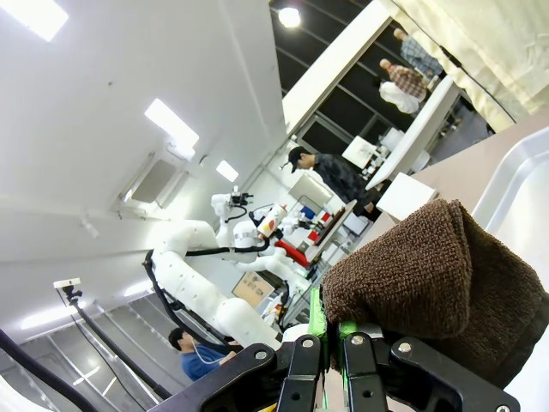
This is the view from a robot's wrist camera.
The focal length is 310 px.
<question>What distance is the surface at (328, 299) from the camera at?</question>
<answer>0.12 metres</answer>
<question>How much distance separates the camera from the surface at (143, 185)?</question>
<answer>3.00 metres</answer>
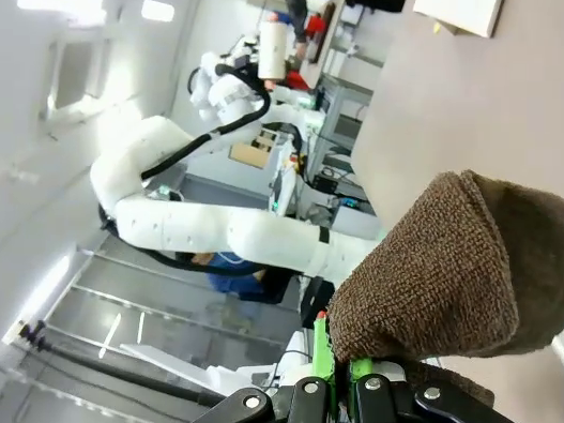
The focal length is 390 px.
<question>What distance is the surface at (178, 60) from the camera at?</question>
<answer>5.14 metres</answer>
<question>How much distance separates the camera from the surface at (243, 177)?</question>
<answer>5.39 metres</answer>
